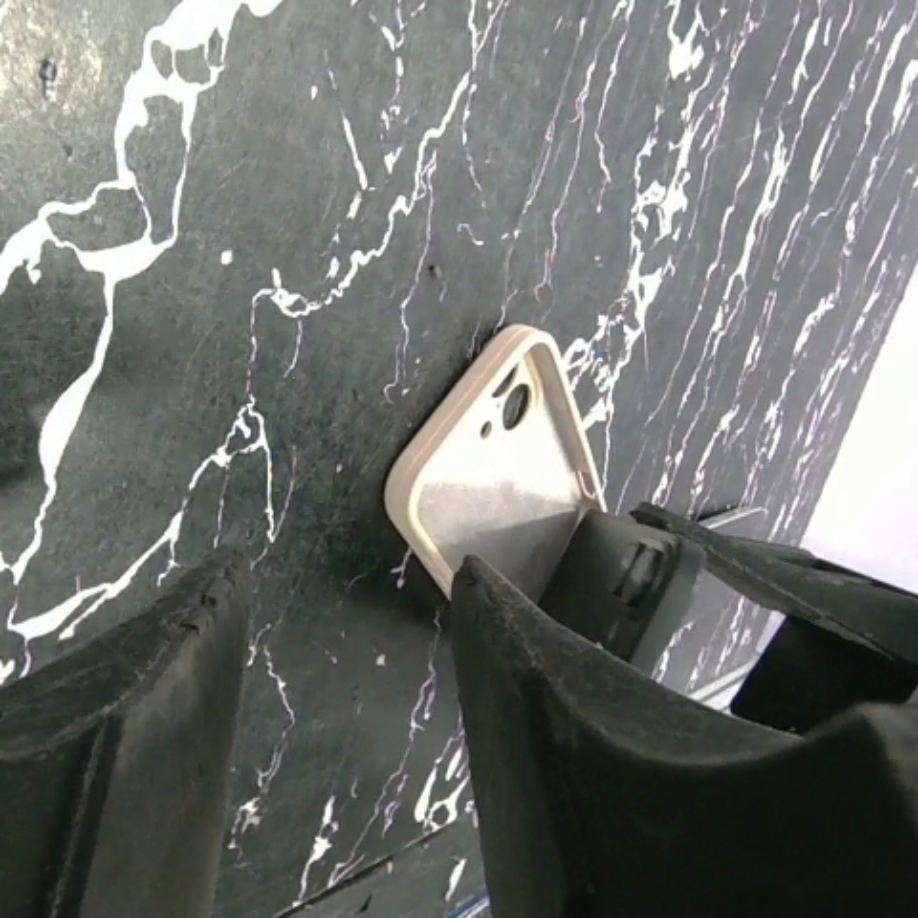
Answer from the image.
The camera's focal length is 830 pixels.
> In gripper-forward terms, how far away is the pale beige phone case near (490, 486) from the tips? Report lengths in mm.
Only counting the approach direction, the pale beige phone case near (490, 486) is forward of the fingertip plane by 91 mm.
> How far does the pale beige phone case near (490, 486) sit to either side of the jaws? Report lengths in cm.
The sideways correction needed to align the end effector with the pale beige phone case near (490, 486) is 4.6 cm right.
